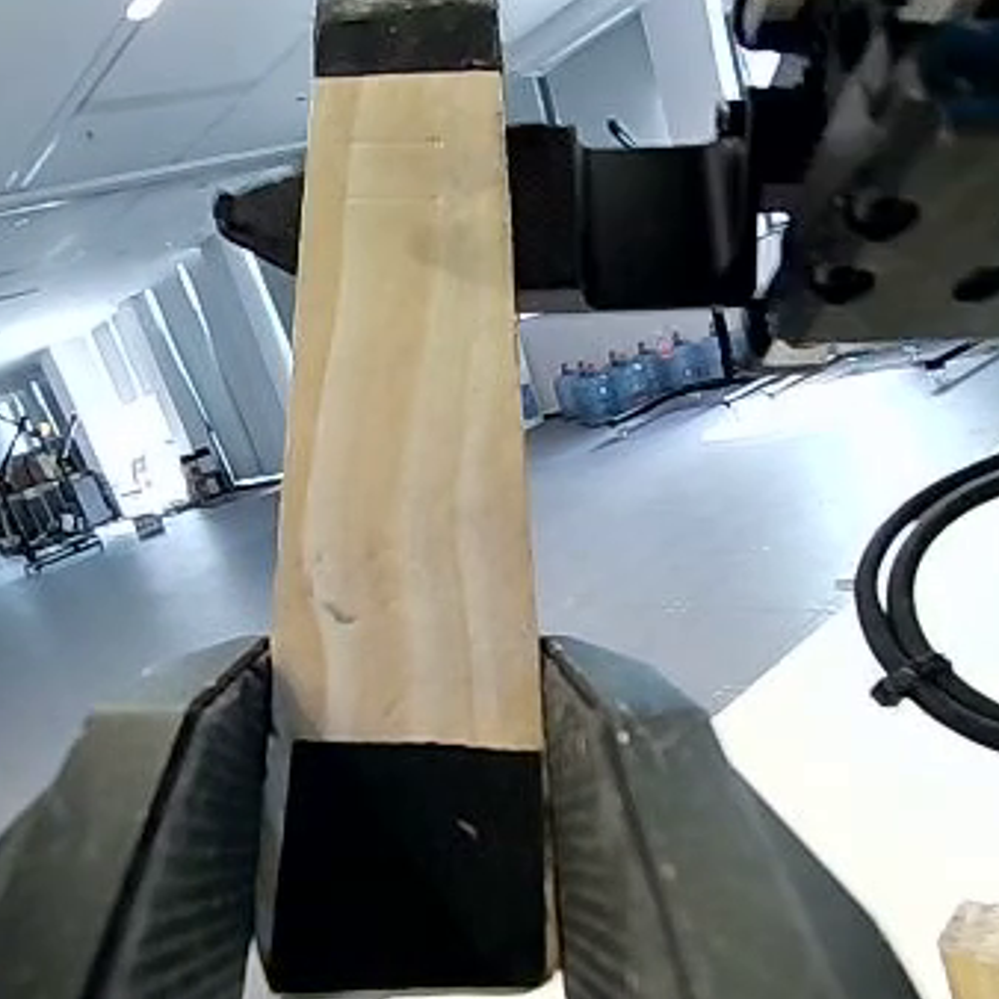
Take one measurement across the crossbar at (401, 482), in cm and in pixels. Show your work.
Actual span ≈ 2.9 cm
Endpoints: (286, 486), (528, 478)
Span in pixels = √((528 − 286)² + (486 − 478)²) = 242 px
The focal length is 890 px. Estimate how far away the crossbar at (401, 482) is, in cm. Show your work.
Distance = focal length × actual span / span in pixels = 890 × 2.9 / 242 = 10.7 cm
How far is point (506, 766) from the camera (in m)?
0.094
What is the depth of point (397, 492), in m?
0.104
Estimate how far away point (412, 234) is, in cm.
11.5
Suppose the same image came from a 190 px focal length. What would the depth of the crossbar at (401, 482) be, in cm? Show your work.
Distance = focal length × actual span / span in pixels = 190 × 2.9 / 242 = 2.3 cm
